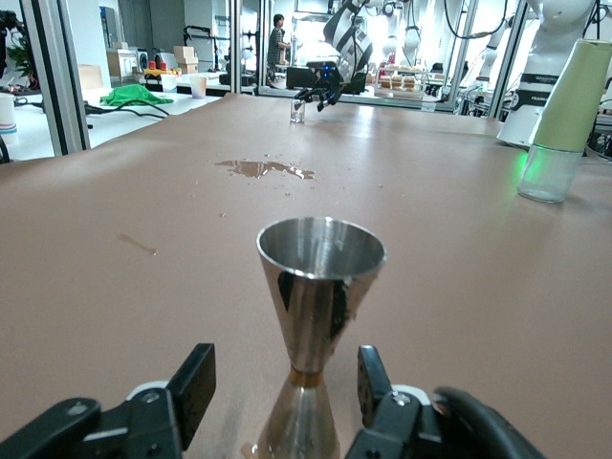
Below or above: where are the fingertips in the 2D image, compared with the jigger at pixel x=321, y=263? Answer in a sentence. The fingertips appear below the jigger at pixel x=321, y=263 in the 2D image.
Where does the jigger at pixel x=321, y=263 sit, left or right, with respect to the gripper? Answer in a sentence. In the photo, the jigger at pixel x=321, y=263 is found to the right of the gripper.
